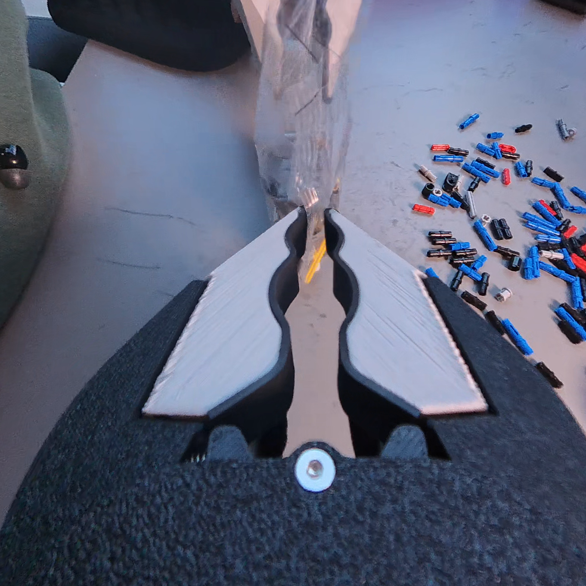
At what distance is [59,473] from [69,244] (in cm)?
19.3

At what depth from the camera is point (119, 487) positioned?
0.060 metres

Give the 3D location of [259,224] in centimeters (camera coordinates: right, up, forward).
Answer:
(-2.1, 4.8, 23.2)

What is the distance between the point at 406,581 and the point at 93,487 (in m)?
0.047

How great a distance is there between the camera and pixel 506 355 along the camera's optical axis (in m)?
0.073

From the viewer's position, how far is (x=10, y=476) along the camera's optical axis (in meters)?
0.177

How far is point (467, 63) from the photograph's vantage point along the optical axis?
317 mm

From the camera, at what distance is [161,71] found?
0.280 m

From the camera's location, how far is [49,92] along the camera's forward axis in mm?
250

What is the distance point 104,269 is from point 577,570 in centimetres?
22.8

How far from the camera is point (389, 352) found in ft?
0.249

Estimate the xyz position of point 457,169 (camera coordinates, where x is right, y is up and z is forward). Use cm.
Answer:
(13.6, 10.3, 26.2)

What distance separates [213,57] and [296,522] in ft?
1.084

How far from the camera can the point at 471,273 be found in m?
0.222

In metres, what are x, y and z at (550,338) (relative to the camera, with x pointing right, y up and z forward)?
(0.164, -0.027, 0.214)

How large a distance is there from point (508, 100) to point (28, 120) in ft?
1.272

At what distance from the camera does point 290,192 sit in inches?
5.94

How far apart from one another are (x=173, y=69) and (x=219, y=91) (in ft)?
0.154
